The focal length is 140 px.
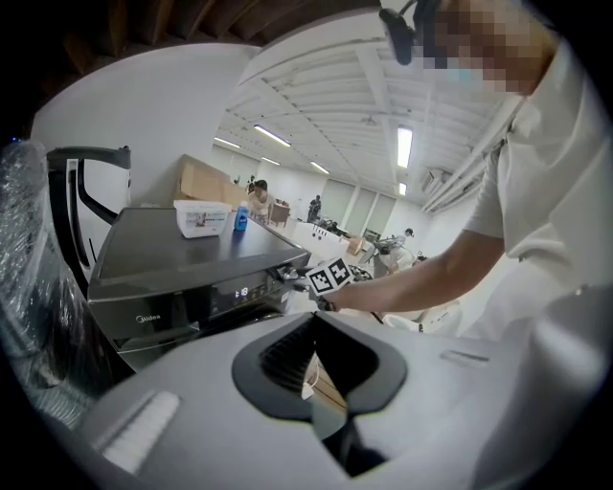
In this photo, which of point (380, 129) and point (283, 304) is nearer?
point (283, 304)

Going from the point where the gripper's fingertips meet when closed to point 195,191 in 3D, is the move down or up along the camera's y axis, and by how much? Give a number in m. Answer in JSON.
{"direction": "up", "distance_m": 0.365}

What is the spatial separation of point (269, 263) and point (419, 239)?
5101mm

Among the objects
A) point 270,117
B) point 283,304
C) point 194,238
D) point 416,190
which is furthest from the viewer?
point 416,190

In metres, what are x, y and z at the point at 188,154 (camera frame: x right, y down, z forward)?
(-1.183, -0.863, 1.032)

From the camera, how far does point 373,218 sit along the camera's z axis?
4567mm

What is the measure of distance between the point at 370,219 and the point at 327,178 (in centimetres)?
203.6

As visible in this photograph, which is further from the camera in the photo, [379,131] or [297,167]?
[297,167]

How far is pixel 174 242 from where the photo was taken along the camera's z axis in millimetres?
298

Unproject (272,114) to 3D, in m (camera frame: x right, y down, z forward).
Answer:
(-0.813, -2.829, 2.506)

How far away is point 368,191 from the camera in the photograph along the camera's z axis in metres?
4.564

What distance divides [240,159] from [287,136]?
7.443 ft

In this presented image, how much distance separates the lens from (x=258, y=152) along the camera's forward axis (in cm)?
456.2

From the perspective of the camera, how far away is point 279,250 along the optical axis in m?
0.490

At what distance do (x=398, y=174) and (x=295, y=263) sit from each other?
419.1 centimetres

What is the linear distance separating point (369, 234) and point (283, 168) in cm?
383.5

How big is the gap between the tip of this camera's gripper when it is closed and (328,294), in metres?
0.256

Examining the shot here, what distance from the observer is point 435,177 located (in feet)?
7.327

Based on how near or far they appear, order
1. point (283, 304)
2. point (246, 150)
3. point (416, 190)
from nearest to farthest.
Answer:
point (283, 304), point (416, 190), point (246, 150)

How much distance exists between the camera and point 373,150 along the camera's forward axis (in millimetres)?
2735

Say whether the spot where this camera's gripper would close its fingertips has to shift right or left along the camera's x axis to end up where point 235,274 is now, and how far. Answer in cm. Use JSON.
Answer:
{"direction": "left", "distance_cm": 17.1}

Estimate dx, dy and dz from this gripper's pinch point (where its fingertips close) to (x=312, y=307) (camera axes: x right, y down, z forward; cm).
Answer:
(3.6, 84.8, 179.3)

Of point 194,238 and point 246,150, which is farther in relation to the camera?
point 246,150

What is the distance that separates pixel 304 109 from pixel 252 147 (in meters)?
3.219

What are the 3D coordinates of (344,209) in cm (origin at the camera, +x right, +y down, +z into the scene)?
(118.9, -115.6, 480.6)

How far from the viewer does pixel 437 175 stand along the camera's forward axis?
2.186 m

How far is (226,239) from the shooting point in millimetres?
426
